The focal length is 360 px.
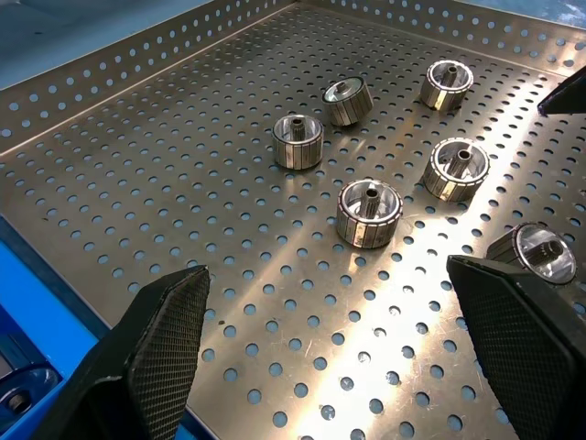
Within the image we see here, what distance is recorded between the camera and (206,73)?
0.347m

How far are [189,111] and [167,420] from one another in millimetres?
282

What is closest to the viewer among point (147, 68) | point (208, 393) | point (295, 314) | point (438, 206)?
point (208, 393)

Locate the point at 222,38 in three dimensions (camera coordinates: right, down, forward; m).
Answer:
(-0.076, -0.198, 0.387)

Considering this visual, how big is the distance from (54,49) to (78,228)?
0.858 feet

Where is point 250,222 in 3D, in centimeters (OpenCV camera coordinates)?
(-2.7, 0.0, 23.5)

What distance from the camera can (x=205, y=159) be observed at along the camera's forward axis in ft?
0.896

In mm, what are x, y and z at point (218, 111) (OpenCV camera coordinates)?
(-64, -95, 309)

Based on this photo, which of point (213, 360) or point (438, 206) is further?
point (438, 206)

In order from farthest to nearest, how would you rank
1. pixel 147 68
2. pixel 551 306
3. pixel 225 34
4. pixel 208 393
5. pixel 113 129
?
pixel 225 34 > pixel 147 68 > pixel 113 129 > pixel 208 393 > pixel 551 306

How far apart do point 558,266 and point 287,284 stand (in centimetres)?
14.1

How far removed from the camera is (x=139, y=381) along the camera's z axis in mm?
62

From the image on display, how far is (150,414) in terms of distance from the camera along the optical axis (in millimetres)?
65

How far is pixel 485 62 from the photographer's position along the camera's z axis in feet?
1.166

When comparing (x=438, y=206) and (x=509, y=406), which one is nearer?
(x=509, y=406)

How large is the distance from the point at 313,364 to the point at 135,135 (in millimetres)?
226

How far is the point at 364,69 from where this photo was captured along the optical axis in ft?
1.146

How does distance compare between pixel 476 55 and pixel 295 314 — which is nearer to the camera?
pixel 295 314

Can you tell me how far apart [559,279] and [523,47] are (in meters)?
0.270

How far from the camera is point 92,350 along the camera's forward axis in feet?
0.213

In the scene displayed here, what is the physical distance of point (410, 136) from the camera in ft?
0.955

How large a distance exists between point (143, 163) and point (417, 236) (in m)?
0.202

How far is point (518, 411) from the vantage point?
2.80 inches
